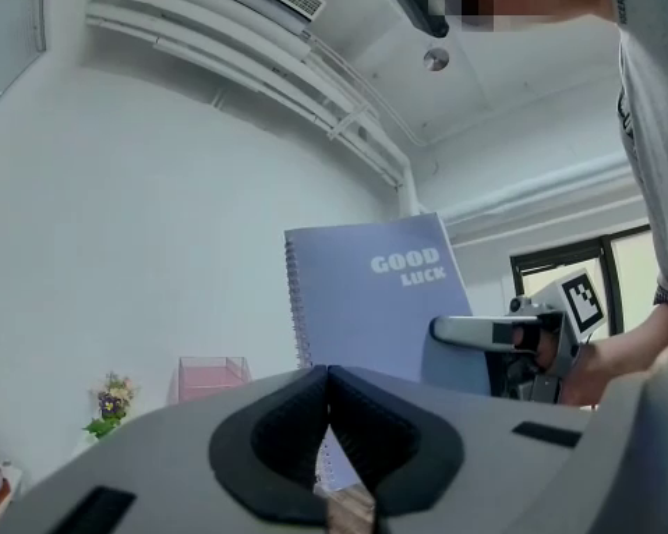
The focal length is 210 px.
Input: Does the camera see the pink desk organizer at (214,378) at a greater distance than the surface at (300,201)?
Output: No
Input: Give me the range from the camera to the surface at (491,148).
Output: 155.7 cm
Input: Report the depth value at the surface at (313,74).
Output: 106.5 cm
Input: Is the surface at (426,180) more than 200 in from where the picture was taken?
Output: No
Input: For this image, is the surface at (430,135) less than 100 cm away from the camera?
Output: No
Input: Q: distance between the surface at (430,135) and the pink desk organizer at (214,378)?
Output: 282.2 cm
